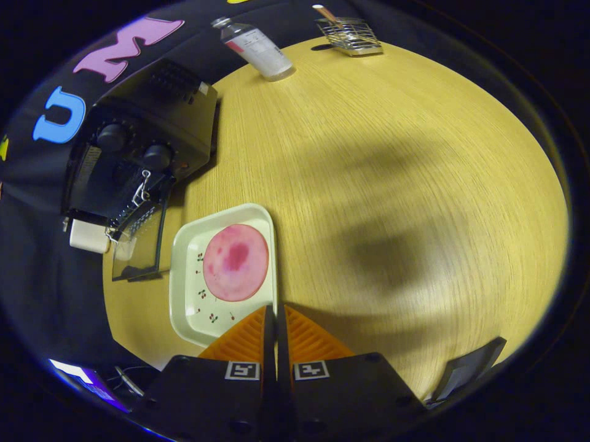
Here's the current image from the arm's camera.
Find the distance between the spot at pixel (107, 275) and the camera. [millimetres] 388 millimetres
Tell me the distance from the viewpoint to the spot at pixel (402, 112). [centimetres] 15.6 centimetres
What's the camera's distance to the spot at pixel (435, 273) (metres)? 0.118 metres
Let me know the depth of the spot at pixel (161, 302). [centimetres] 23.4 centimetres
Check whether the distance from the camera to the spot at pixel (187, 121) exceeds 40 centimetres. No
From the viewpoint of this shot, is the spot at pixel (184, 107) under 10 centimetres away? No
